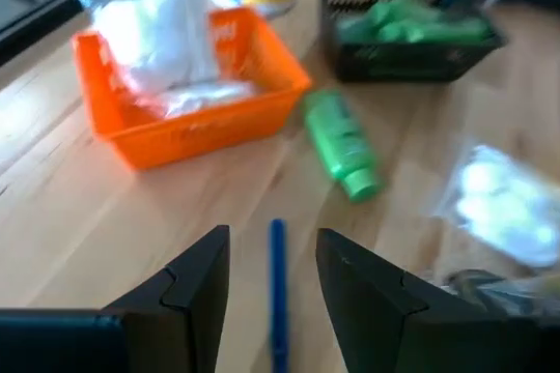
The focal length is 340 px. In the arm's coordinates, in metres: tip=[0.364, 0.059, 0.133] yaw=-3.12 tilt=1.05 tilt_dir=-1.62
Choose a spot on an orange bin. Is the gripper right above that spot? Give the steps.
Orange bin: pixel (190, 98)
Spot straight below the gripper: (239, 345)
Error right in the picture ≈ -0.042 m
Error up in the picture ≈ 0.141 m
Picture right, in the arm's axes = (cos(yaw), sin(yaw)) = (cos(-3.12), sin(-3.12)) = (-1.000, -0.022)
Picture up, in the arm's axes = (-sin(yaw), cos(yaw)) = (0.022, -1.000)
Move = error right × picture right + error up × picture up = -0.042 × (-1.000, -0.022) + 0.141 × (0.022, -1.000) = (0.045, -0.140) m
New position = tip + move = (0.364, 0.059) + (0.045, -0.140) = (0.409, -0.081) m
Distance to move = √(0.045² + (-0.140)²) = 0.147 m
Lined up (within 0.02 m)? 0.147 ≥ 0.02, so no
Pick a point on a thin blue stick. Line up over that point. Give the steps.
Thin blue stick: pixel (276, 285)
Spot straight below the gripper: (239, 345)
Error right in the picture ≈ 0.023 m
Error up in the picture ≈ 0.036 m
Picture right, in the arm's axes = (cos(yaw), sin(yaw)) = (cos(-3.12), sin(-3.12)) = (-1.000, -0.022)
Picture up, in the arm's axes = (-sin(yaw), cos(yaw)) = (0.022, -1.000)
Move = error right × picture right + error up × picture up = 0.023 × (-1.000, -0.022) + 0.036 × (0.022, -1.000) = (-0.022, -0.037) m
New position = tip + move = (0.364, 0.059) + (-0.022, -0.037) = (0.342, 0.022) m
Distance to move = √((-0.022)² + (-0.037)²) = 0.043 m
Lined up already (within 0.02 m)? 0.043 ≥ 0.02, so no
